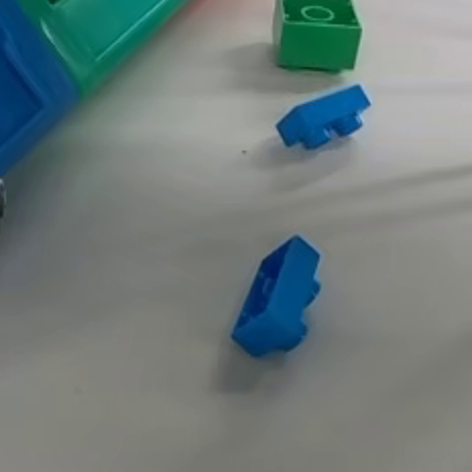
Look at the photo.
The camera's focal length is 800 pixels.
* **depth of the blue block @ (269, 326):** 8.0 in
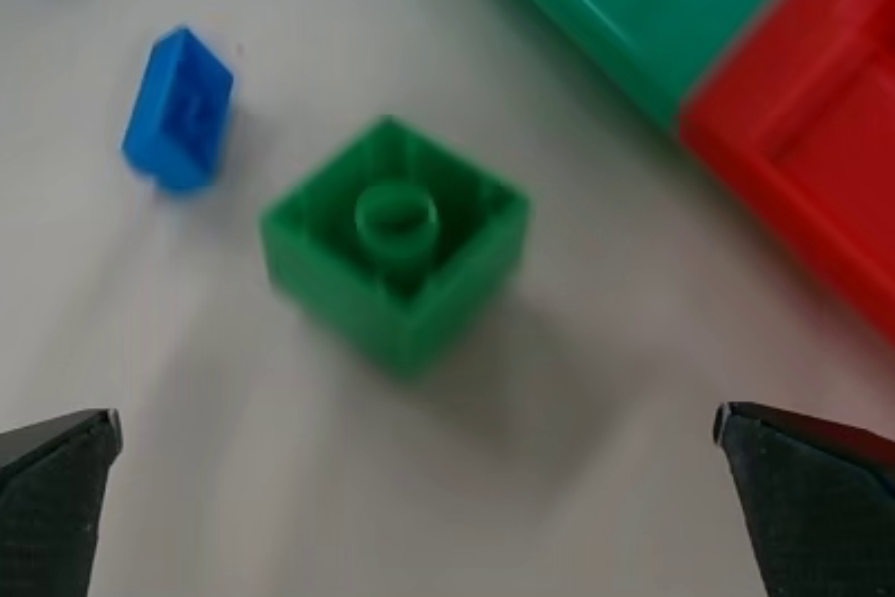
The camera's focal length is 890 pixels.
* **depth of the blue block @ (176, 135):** 6.7 in
